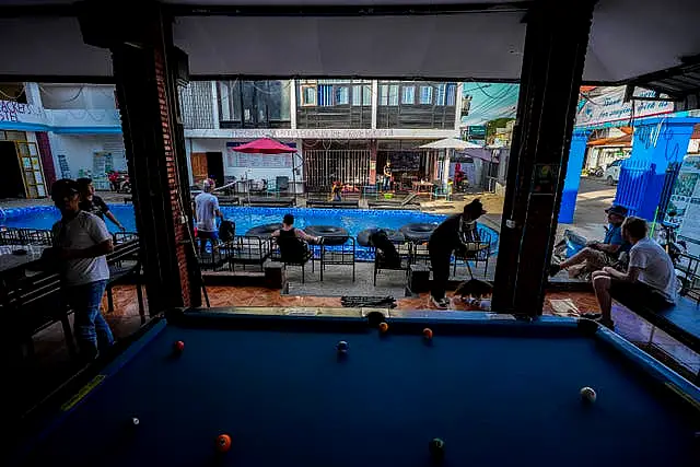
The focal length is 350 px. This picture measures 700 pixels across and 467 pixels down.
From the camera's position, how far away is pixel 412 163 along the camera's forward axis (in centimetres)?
1742

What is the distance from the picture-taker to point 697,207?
6.09m

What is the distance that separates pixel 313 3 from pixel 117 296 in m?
4.84

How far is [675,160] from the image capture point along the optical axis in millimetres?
7941

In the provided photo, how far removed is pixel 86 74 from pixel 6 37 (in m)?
1.21

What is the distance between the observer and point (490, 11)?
11.4ft

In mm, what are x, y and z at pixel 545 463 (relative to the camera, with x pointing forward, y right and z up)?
(1346, 760, -895)

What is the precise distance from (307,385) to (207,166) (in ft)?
58.9

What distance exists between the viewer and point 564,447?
4.66ft

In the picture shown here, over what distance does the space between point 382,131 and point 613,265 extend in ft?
38.4

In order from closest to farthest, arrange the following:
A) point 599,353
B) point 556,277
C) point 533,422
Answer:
point 533,422
point 599,353
point 556,277

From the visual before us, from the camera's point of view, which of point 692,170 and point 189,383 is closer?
point 189,383

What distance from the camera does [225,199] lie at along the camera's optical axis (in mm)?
14547

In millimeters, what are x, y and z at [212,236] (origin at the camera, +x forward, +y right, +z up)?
(6648, -2641, -63)

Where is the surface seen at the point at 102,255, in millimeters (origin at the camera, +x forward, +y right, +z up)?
(3021, -2166, -191)

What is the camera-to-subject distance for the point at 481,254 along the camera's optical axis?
813cm

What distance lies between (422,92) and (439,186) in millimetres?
4299

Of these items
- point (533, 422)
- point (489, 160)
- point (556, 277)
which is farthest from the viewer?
point (489, 160)

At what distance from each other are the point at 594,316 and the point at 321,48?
5.00 metres

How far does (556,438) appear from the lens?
4.82ft

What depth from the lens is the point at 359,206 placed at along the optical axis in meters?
14.1

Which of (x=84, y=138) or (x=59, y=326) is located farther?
(x=84, y=138)

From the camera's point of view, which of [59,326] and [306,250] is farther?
[306,250]
